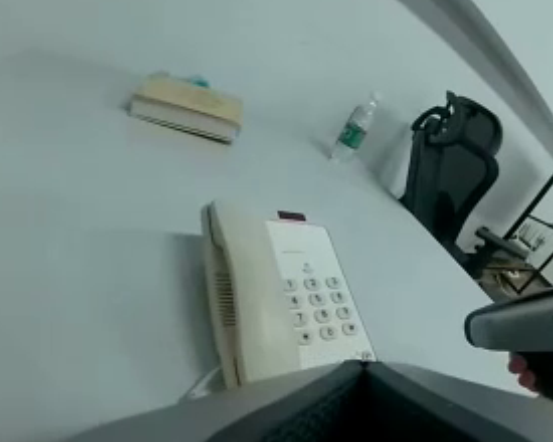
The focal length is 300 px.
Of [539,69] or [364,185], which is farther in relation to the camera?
[539,69]

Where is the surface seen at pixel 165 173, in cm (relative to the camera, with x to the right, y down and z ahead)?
(-18.2, -7.6, 50.5)

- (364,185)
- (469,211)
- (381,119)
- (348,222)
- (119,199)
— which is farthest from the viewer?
(381,119)

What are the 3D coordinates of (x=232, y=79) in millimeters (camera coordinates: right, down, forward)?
(-163, -473, 994)

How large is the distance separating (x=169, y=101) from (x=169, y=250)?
1.158 ft

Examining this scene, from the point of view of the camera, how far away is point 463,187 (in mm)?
1042

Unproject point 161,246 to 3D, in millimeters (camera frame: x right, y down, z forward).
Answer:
(-142, 30, 381)

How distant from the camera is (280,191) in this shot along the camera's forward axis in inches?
23.85

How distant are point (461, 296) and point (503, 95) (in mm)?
1564

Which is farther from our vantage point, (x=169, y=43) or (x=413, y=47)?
(x=413, y=47)

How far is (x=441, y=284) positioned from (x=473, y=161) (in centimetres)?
68.2

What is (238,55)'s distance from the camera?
0.95m

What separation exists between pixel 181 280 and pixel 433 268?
19.59 inches

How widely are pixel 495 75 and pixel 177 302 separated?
182.8 centimetres

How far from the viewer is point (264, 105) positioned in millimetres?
1088

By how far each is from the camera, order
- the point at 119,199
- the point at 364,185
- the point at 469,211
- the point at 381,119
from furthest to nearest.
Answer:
the point at 381,119, the point at 469,211, the point at 364,185, the point at 119,199

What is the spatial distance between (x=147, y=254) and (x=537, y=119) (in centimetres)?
245.6

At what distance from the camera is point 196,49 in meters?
0.90

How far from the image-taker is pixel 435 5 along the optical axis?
983mm

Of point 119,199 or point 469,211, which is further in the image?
point 469,211

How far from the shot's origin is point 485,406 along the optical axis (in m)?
0.06

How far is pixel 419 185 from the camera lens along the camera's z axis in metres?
0.77

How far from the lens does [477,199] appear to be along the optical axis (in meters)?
1.02
